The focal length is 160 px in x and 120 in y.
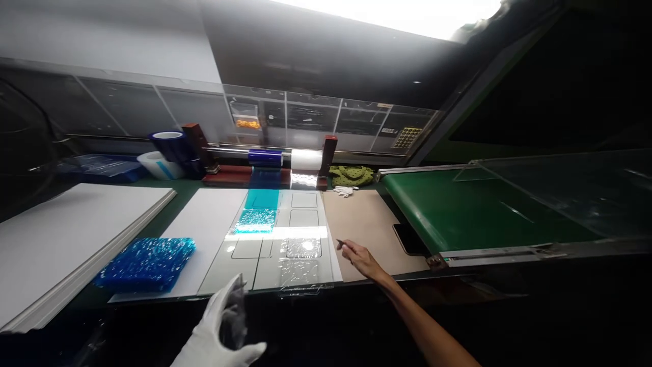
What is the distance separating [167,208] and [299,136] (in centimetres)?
68.3

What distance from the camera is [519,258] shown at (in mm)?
384

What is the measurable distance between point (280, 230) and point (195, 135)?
0.56m

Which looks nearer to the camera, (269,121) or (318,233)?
(318,233)

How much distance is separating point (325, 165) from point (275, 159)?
0.22 metres

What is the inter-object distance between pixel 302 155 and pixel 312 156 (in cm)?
4.4

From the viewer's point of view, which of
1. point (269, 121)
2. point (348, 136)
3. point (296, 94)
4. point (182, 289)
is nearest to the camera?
point (182, 289)

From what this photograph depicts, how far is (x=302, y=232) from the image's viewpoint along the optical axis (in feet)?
1.91

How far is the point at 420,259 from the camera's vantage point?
56.4cm

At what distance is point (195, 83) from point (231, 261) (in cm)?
78.7

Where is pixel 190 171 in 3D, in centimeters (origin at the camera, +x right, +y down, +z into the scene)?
(-63.7, -7.5, 75.4)

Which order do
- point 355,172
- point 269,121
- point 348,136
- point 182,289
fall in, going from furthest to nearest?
point 355,172 → point 348,136 → point 269,121 → point 182,289

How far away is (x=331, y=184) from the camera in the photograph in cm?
84.2

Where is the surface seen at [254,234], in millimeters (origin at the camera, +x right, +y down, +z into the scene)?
(-241, 239, 553)

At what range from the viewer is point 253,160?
0.66 metres

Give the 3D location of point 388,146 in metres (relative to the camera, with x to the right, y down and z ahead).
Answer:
(0.352, -0.258, 0.848)

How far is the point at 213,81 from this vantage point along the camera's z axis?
21.60 inches

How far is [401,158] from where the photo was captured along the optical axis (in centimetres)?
88.4

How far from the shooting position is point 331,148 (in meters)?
0.66

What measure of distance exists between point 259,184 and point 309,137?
1.356 ft

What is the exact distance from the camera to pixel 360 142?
2.623 ft

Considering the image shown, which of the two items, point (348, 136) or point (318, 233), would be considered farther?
point (348, 136)

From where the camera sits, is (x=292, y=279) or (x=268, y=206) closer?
(x=292, y=279)
